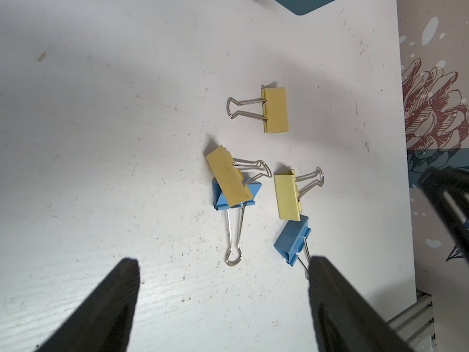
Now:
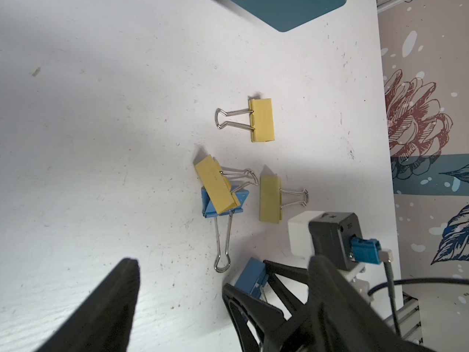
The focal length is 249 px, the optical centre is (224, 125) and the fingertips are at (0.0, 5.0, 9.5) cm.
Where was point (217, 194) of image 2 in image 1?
[229, 186]
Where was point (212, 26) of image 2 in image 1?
[223, 10]
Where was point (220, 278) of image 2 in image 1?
[231, 271]
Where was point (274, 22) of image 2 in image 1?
[291, 4]
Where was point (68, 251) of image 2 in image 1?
[77, 242]
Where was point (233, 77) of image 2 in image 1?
[245, 64]
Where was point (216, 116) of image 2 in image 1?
[228, 106]
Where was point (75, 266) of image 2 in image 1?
[84, 257]
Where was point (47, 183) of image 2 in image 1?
[54, 173]
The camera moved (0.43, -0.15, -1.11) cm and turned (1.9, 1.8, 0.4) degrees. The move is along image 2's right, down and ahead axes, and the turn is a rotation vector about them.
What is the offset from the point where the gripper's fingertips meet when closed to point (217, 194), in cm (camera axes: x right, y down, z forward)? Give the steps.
Match in image 1: (229, 186)
Lens distortion: small
With the camera's turn undone = (229, 186) rotated by (-1.9, -1.8, -0.4) degrees = (222, 195)
Parallax in x = 222 - 217 = 5 px, too small to triangulate
Estimated depth ≈ 23.7 cm
Right of the camera ≈ -0.6 cm
Down from the camera ≈ 6.2 cm
Offset = (right, down, depth) - fingertips = (-0.6, 6.2, 23.7) - (0.0, 5.0, 9.5) = (-0.6, 1.2, 14.2) cm
Between the fingers? no
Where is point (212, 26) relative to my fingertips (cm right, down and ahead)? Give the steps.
Match in image 1: (223, 10)
Lens distortion: small
With the camera's turn undone = (223, 10) rotated by (-1.9, -1.8, -0.4) degrees = (214, 20)
Parallax in y = 20 - 26 = -6 px, too small to triangulate
Estimated depth ≈ 29.9 cm
Right of the camera ≈ -1.5 cm
Down from the camera ≈ -11.2 cm
Offset = (right, down, depth) - fingertips = (-1.5, -11.2, 29.9) - (0.0, 5.0, 9.5) = (-1.5, -16.2, 20.4) cm
Between the fingers? no
